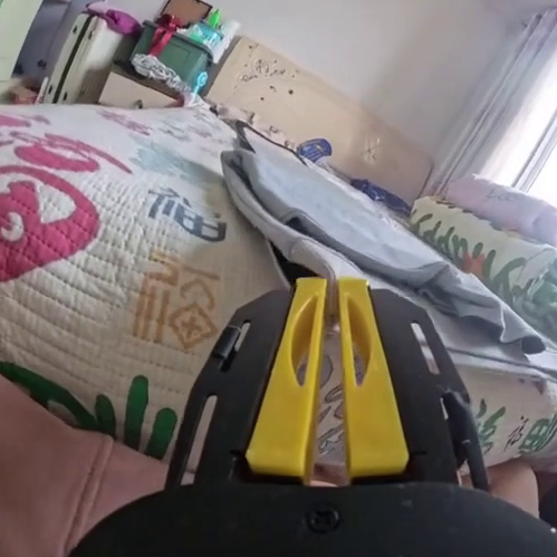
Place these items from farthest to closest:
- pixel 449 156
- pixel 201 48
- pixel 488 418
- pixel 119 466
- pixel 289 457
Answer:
pixel 449 156 → pixel 201 48 → pixel 488 418 → pixel 119 466 → pixel 289 457

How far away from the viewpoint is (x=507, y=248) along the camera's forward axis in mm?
973

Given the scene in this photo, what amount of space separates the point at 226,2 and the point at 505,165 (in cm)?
222.3

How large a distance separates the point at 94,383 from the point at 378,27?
268.4cm

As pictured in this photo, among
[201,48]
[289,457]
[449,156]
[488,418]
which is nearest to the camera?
[289,457]

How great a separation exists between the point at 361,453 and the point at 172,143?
20.29 inches

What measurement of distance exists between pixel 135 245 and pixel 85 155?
0.389ft

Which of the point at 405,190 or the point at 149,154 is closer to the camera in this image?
the point at 149,154

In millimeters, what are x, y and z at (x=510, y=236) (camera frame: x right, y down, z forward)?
(906, -169, 1007)

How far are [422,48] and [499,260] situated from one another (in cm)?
203.1

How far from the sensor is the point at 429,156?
7.750ft

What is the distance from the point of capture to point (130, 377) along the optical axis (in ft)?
0.595

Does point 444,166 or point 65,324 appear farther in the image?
point 444,166

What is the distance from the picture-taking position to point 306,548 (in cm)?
4.1

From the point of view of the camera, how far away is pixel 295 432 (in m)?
0.067

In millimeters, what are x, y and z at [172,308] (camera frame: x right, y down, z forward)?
(-70, 20, 203)

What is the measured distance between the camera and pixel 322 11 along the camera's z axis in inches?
68.86

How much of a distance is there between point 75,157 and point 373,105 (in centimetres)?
243.1

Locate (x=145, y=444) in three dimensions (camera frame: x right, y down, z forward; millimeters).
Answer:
(-92, 109, 186)

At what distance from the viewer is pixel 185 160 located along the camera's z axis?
1.362 feet

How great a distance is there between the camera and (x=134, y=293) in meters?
0.195

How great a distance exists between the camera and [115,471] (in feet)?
0.471

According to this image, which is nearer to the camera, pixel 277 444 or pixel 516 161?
pixel 277 444
